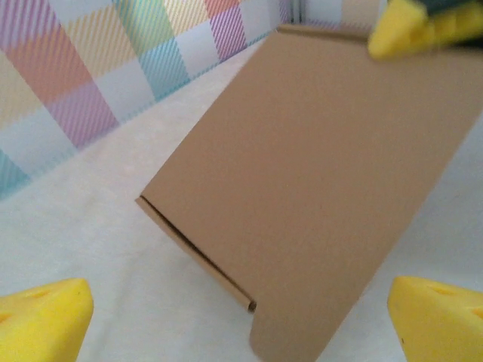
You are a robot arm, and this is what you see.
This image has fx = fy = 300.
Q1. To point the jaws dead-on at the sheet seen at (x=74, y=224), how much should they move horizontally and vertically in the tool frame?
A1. It's 211 millimetres left and 144 millimetres down in the gripper's frame.

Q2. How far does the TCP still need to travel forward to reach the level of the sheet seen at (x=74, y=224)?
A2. Something like 250 millimetres.

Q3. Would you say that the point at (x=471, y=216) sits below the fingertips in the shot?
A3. No.

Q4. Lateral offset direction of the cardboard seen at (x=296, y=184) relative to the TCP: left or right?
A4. Hmm, right.

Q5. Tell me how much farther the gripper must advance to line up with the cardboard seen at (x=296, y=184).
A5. 102 millimetres from the fingertips.

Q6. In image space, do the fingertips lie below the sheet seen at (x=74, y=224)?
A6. Yes.

